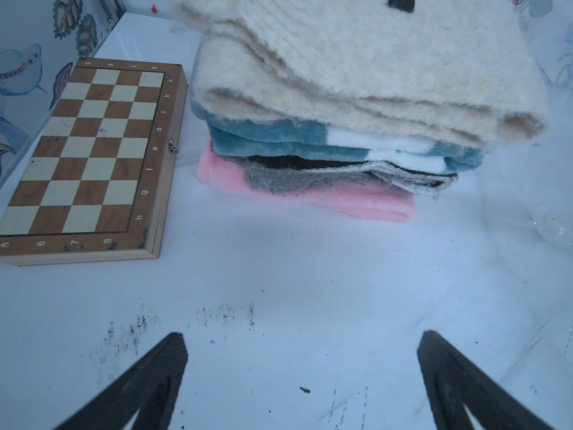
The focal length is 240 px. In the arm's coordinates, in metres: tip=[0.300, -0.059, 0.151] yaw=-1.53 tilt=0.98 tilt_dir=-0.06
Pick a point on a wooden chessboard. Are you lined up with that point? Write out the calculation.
Wooden chessboard: pixel (86, 156)
Spot straight below the gripper: (283, 349)
Error right in the picture ≈ -0.207 m
Error up in the picture ≈ 0.162 m
Picture right, in the arm's axes = (cos(yaw), sin(yaw)) = (cos(-1.53), sin(-1.53)) = (0.041, -0.999)
Picture up, in the arm's axes = (-sin(yaw), cos(yaw)) = (0.999, 0.041)
Move = error right · picture right + error up · picture up = -0.207 · (0.041, -0.999) + 0.162 · (0.999, 0.041) = (0.153, 0.213) m
Goal = tip + move = (0.300, -0.059) + (0.153, 0.213) = (0.453, 0.154) m
Length of the move = √(0.153² + 0.213²) = 0.262 m
Lined up (within 0.02 m)? 0.262 ≥ 0.02, so no
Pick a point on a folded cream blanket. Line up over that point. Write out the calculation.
Folded cream blanket: pixel (372, 74)
Spot straight below the gripper: (283, 349)
Error right in the picture ≈ 0.035 m
Error up in the picture ≈ 0.125 m
Picture right, in the arm's axes = (cos(yaw), sin(yaw)) = (cos(-1.53), sin(-1.53)) = (0.041, -0.999)
Picture up, in the arm's axes = (-sin(yaw), cos(yaw)) = (0.999, 0.041)
Move = error right · picture right + error up · picture up = 0.035 · (0.041, -0.999) + 0.125 · (0.999, 0.041) = (0.126, -0.030) m
Goal = tip + move = (0.300, -0.059) + (0.126, -0.030) = (0.426, -0.089) m
Length of the move = √(0.126² + (-0.030)²) = 0.130 m
Lined up to begin with (within 0.02 m)? 0.130 ≥ 0.02, so no
